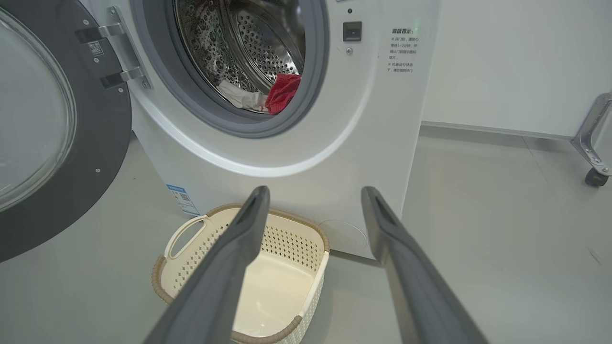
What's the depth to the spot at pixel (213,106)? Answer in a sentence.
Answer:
It's about 0.439 m away.
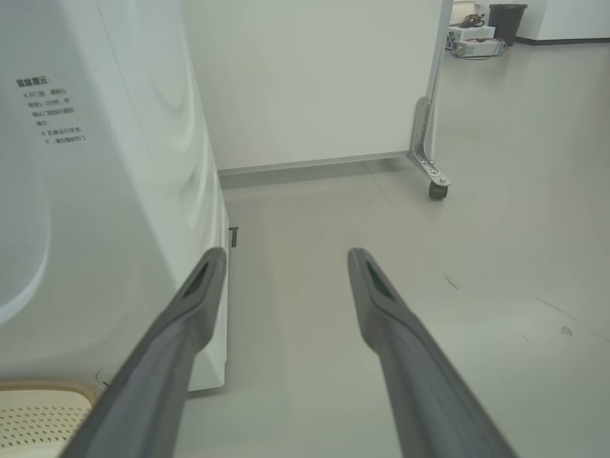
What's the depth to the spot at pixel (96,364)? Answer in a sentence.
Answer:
It's about 0.348 m away.
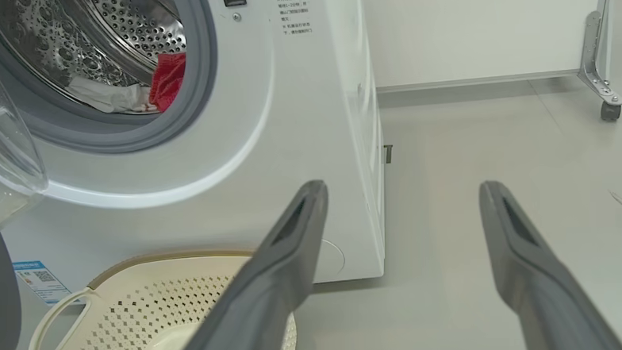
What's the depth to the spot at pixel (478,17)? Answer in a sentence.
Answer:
It's about 0.879 m away.
